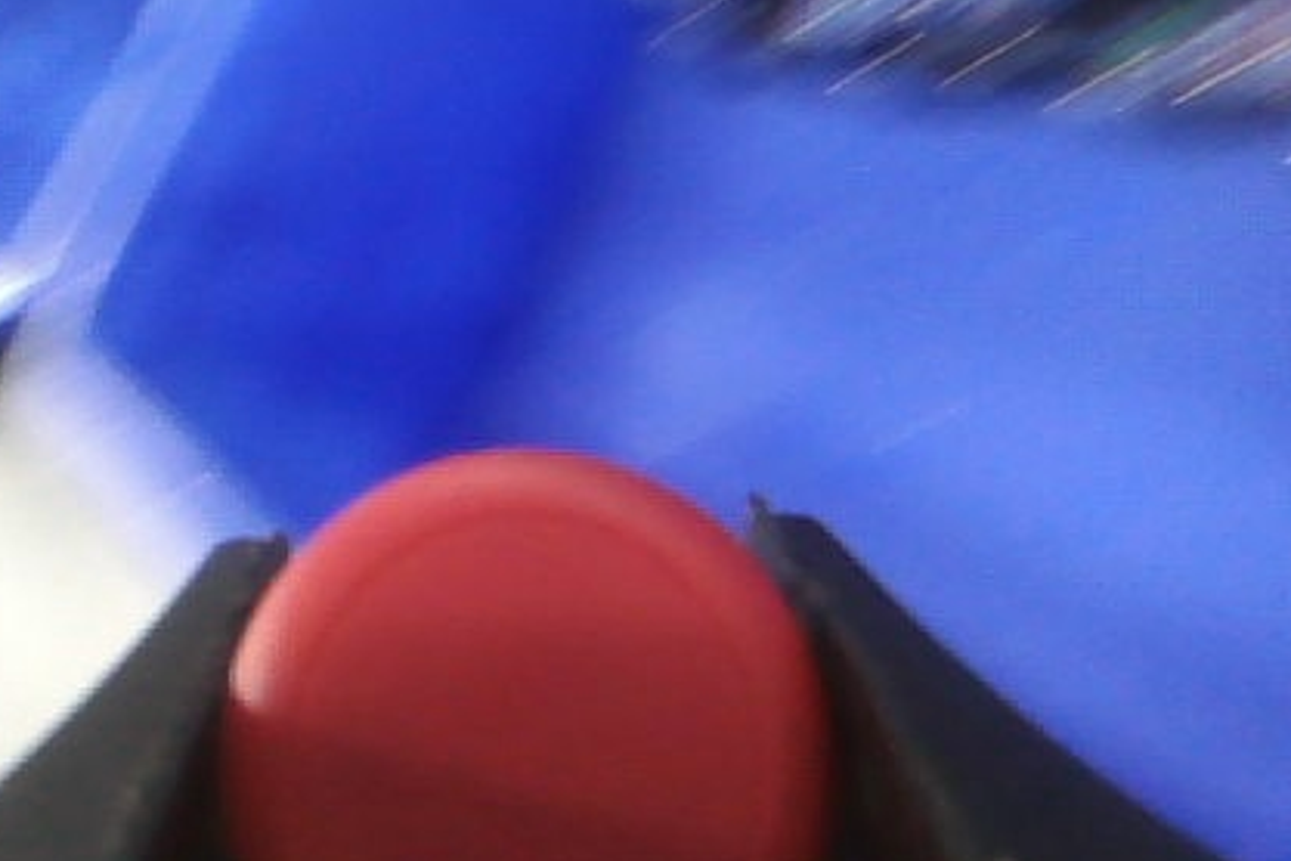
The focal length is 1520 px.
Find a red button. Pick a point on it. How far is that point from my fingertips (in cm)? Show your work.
Where the fingertips would meet: pixel (528, 643), depth ≈ 11.7 cm
Red button: pixel (530, 772), depth ≈ 8.8 cm
Forward = object depth - fingertip depth = 8.8 - 11.7 = -2.9 cm
Right of the fingertips ≈ -0.1 cm
Down from the fingertips ≈ 0.0 cm
Straight-line distance = sqrt(forward^2 + right^2 + down^2) = sqrt((-2.9)^2 + (-0.1)^2 + 0.0^2) = 2.9 cm
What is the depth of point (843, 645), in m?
0.09
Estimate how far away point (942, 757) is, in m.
0.08
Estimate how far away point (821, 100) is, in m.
0.50
